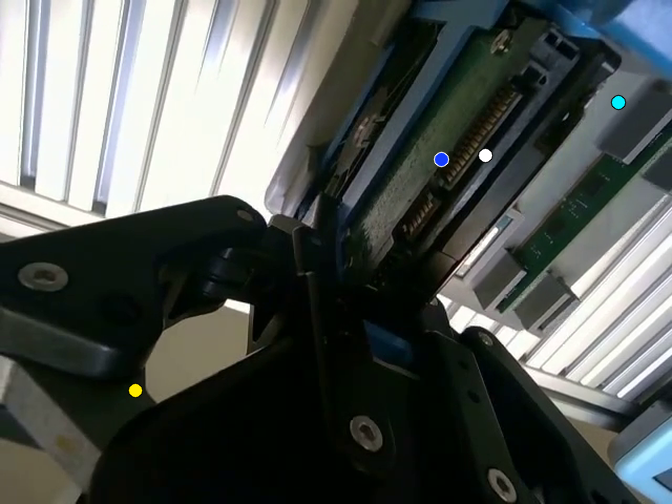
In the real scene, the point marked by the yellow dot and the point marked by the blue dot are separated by 84 mm, point to point.
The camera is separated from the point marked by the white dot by 98 mm.
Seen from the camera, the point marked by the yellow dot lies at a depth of 68 mm.
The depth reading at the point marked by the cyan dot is 211 mm.
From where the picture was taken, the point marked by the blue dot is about 105 mm away.
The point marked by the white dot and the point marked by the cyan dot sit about 167 mm from each other.
